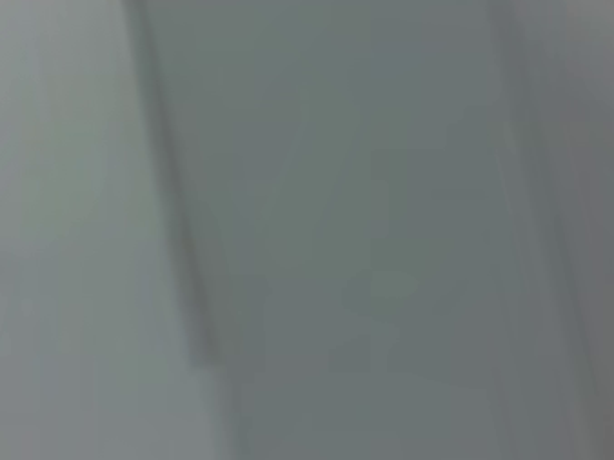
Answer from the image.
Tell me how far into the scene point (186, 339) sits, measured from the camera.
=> 69.5 cm
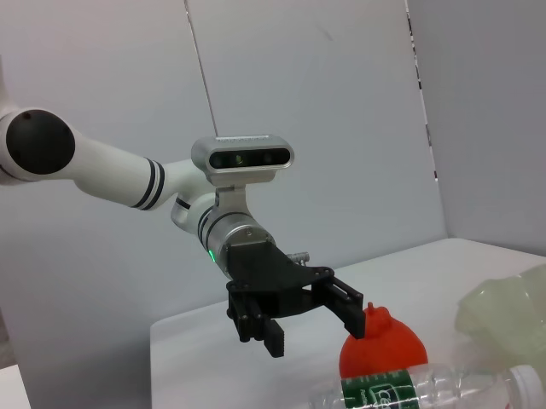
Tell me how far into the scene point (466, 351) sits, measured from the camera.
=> 54.8 cm
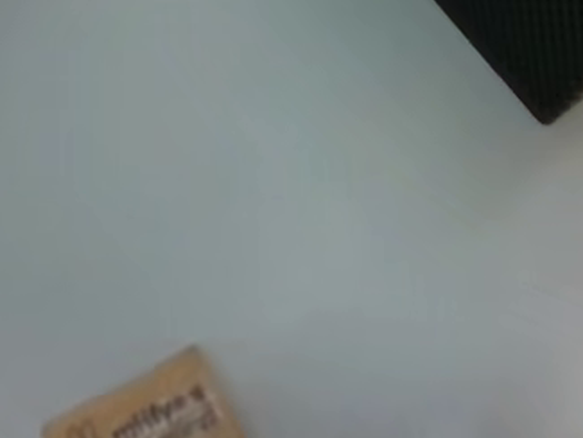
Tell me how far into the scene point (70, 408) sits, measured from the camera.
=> 20.5 cm
